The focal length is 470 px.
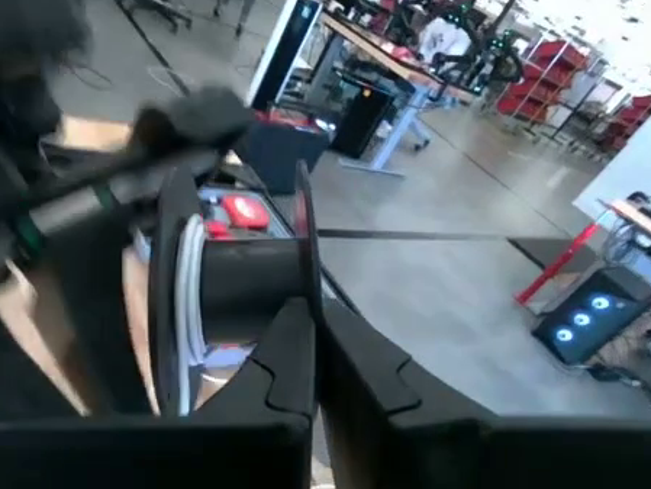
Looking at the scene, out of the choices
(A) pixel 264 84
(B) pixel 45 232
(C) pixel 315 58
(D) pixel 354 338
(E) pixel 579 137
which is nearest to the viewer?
(D) pixel 354 338

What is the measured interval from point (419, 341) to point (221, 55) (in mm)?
2980

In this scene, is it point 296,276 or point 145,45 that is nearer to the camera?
point 296,276

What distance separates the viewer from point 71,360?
0.115 m

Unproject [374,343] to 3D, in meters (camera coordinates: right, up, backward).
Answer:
(0.008, -0.017, -0.080)

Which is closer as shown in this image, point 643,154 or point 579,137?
point 643,154

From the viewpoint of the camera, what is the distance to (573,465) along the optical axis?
1.44 inches

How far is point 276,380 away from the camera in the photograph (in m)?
0.065

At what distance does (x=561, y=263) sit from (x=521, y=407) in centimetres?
100.3

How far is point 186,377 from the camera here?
0.379 ft

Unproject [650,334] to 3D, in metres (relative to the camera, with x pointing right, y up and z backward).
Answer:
(1.852, -0.516, -2.902)

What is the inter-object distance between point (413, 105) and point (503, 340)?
1651 mm

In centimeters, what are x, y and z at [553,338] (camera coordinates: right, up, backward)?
(115.1, -48.0, -252.7)

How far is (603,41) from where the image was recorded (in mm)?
4991

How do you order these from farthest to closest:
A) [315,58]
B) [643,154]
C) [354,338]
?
[643,154] → [315,58] → [354,338]

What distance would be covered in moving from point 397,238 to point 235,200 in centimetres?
223.3

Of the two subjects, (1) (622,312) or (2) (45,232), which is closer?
(2) (45,232)

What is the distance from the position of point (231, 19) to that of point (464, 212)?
3.097 metres

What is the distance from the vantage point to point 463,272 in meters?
2.840

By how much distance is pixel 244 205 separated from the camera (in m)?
0.608

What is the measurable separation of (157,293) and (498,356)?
94.74 inches

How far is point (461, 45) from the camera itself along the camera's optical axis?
330.0 centimetres

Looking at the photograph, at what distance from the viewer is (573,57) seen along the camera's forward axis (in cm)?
516.1
